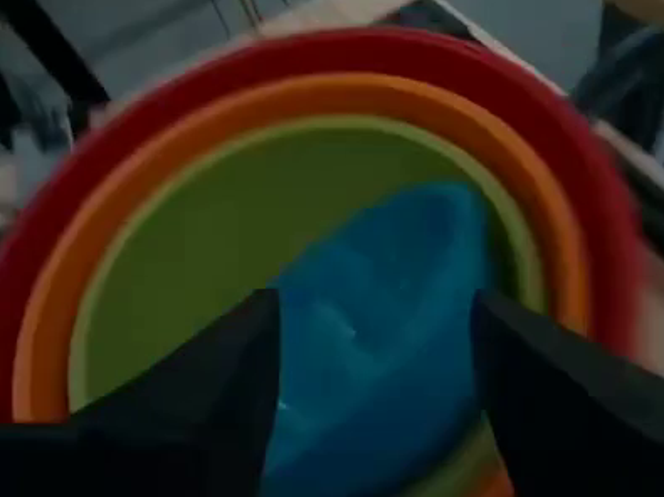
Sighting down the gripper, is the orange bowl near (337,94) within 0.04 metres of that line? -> Yes
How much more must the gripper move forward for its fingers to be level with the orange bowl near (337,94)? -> 0.18 metres
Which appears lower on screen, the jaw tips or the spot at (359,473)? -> The spot at (359,473)
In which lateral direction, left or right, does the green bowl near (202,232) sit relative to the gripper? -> Left
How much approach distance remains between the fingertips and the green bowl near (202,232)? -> 0.16 metres
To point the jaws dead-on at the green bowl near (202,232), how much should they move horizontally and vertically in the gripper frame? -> Left by 0.07 metres / down by 0.05 metres
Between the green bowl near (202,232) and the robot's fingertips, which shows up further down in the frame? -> The robot's fingertips
